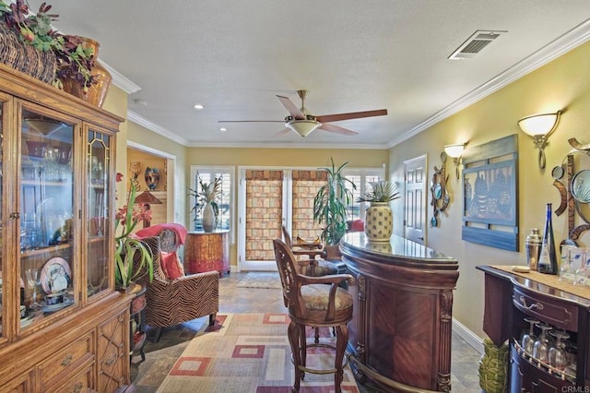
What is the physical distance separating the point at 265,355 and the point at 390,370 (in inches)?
48.5

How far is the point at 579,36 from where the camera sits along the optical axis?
2.04 meters

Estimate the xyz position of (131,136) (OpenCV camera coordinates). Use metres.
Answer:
(-2.16, -0.80, 4.24)

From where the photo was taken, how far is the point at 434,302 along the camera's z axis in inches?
83.6

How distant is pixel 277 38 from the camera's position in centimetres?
216

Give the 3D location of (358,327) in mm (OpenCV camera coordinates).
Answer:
(510, 1061, 2596)

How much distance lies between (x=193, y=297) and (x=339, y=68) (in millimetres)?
2682

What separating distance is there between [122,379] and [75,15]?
2367 mm

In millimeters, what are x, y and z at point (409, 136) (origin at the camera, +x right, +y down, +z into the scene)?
(1866, -967, 5227)

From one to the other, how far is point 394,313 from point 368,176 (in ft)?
14.6

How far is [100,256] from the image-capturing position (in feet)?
6.88

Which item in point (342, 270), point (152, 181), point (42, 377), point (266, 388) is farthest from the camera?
point (152, 181)

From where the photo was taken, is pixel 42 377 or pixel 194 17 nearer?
pixel 42 377

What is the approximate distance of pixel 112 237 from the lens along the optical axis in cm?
219

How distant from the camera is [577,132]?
210 cm

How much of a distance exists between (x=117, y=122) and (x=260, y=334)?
100 inches

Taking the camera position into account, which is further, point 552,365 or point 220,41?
point 220,41

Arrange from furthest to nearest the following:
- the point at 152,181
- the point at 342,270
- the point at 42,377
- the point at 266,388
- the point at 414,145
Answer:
1. the point at 152,181
2. the point at 414,145
3. the point at 342,270
4. the point at 266,388
5. the point at 42,377

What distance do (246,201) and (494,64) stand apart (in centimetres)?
484

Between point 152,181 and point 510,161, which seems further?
point 152,181

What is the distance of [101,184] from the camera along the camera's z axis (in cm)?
209

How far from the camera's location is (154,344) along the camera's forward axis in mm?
3256

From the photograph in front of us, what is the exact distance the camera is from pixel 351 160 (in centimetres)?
647
